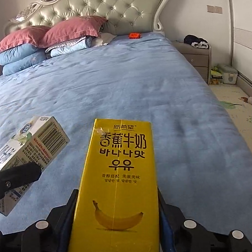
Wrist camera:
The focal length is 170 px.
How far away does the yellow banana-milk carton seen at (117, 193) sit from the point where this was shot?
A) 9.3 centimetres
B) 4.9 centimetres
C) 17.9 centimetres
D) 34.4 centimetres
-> A
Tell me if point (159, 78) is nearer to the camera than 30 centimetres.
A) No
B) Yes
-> A
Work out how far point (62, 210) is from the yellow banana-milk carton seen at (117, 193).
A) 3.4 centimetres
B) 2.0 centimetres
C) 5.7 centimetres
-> A
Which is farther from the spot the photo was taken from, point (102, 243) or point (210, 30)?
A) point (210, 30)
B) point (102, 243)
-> A
